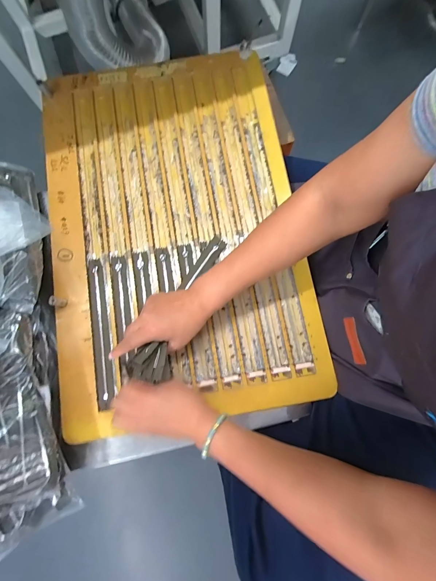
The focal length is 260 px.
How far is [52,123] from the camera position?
20.10 inches

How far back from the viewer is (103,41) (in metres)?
0.761

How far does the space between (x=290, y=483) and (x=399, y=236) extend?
11.00 inches

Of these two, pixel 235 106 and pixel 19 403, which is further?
pixel 235 106

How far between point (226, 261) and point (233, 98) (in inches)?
15.26

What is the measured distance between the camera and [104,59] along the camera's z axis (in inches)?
31.30

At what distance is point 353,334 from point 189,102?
531 millimetres

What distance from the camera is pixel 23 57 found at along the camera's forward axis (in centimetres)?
112.9

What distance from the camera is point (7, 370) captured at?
1.200 ft

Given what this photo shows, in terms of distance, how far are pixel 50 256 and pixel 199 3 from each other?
4.770ft

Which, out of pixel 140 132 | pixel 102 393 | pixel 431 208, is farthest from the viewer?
pixel 140 132

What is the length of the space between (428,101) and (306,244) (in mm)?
167

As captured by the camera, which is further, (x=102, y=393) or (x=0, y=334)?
(x=102, y=393)

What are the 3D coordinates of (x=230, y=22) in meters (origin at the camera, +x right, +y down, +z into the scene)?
(0.057, -1.246, 1.201)

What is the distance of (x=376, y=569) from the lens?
21.7 centimetres

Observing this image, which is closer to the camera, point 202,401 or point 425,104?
point 425,104

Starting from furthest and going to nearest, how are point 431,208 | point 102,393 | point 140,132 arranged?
1. point 140,132
2. point 102,393
3. point 431,208

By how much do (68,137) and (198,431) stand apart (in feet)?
1.905

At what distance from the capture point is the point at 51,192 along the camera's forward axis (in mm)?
492

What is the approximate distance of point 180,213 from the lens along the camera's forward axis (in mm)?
485

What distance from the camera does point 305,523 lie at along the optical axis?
26.4 cm

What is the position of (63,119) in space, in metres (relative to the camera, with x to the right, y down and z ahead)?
(-0.307, -0.341, 0.513)

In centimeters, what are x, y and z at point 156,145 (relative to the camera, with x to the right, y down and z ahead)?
(-12.1, -28.6, 51.0)
